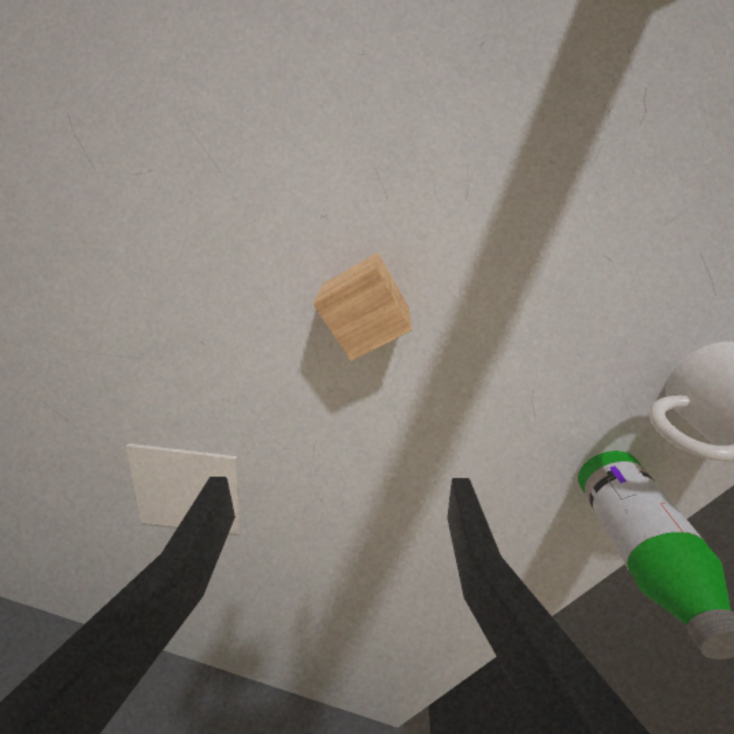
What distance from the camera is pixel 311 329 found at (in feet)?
1.06

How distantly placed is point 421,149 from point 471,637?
0.54 meters

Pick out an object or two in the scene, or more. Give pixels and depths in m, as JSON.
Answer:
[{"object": "block", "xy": [363, 307], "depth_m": 0.263}, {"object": "bottle", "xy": [664, 552], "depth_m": 0.275}, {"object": "tile", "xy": [177, 481], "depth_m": 0.399}, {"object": "mug", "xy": [714, 404], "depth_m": 0.283}]

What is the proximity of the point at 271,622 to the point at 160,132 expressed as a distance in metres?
0.53

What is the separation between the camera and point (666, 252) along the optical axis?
28.4cm

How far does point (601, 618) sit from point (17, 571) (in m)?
2.16

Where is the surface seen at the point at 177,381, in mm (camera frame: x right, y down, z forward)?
(-162, 12, 351)

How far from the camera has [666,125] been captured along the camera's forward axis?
0.821 ft

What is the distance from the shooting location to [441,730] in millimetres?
1922

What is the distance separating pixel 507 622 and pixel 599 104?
0.955 ft

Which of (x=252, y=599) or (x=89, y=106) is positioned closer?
(x=89, y=106)

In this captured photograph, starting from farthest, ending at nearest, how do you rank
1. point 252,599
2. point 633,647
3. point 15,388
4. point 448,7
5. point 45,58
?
point 633,647 → point 252,599 → point 15,388 → point 45,58 → point 448,7

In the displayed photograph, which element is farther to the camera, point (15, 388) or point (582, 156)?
point (15, 388)

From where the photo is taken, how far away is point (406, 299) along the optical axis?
309 millimetres

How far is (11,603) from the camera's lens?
1.658 feet

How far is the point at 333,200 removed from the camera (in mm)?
279

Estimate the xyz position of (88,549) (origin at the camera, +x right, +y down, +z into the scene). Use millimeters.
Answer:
(-312, 205, 458)

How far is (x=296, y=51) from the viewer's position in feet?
0.80
